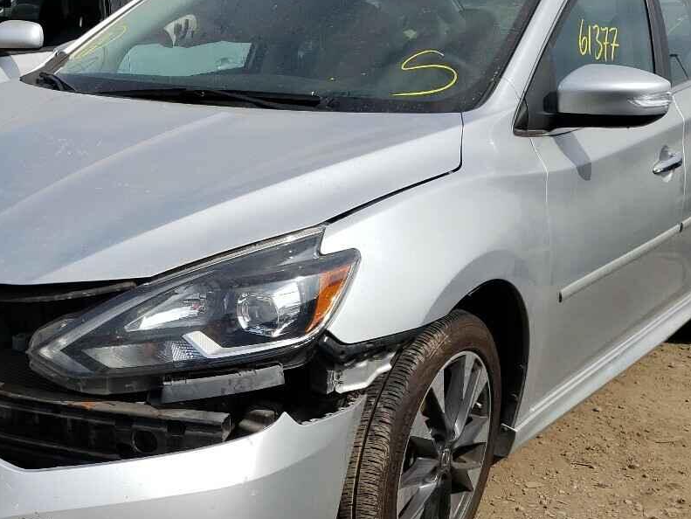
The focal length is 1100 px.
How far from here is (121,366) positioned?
2132mm

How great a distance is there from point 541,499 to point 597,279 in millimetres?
737

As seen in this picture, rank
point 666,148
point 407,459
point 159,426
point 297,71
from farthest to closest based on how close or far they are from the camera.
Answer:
point 666,148
point 297,71
point 407,459
point 159,426

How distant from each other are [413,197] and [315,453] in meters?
0.67

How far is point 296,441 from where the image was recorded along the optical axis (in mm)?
2202

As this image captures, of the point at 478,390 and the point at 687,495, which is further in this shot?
the point at 687,495

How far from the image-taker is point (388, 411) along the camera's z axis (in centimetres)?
248

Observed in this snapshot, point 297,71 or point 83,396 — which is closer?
point 83,396

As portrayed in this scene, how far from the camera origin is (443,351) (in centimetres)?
263

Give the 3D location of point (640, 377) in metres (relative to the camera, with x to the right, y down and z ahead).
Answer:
(1.23, 0.50, 4.80)

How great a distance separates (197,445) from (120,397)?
0.19 meters

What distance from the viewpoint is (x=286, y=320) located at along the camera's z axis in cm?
225

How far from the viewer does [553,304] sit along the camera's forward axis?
10.4 ft

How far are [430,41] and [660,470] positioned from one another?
1.72 m

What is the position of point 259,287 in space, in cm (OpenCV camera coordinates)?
(-18, 6, 225)

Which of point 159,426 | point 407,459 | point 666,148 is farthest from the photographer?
point 666,148

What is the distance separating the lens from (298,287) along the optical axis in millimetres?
2276

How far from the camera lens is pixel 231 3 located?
142 inches

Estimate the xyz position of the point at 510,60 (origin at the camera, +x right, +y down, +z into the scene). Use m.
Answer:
(0.44, -0.53, 3.13)

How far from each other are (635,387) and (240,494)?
293 cm

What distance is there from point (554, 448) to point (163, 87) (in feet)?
6.23

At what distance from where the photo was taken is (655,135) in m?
3.79

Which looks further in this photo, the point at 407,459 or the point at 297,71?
the point at 297,71
